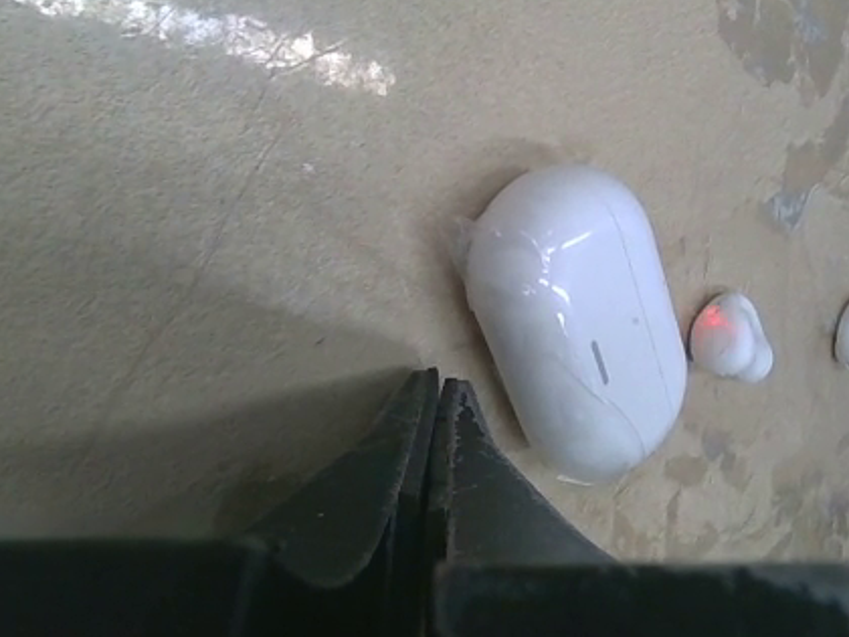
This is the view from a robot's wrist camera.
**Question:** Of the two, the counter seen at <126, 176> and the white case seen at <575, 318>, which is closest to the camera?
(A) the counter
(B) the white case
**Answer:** A

